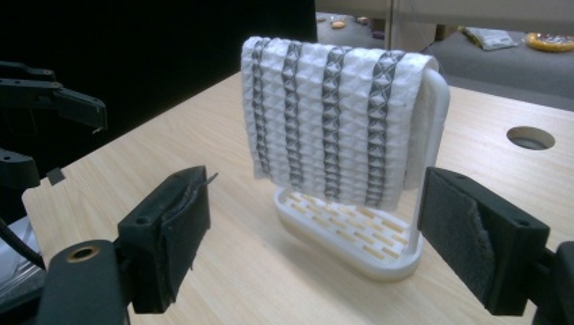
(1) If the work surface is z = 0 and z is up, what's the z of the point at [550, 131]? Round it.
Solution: 0 centimeters
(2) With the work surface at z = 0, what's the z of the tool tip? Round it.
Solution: 19 centimeters
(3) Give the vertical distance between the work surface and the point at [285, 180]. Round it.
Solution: 8 centimeters
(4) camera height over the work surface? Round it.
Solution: 27 centimeters
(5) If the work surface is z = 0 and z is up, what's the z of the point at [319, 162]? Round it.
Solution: 11 centimeters
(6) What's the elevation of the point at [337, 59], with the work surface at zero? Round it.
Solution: 19 centimeters
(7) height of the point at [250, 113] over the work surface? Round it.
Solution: 14 centimeters
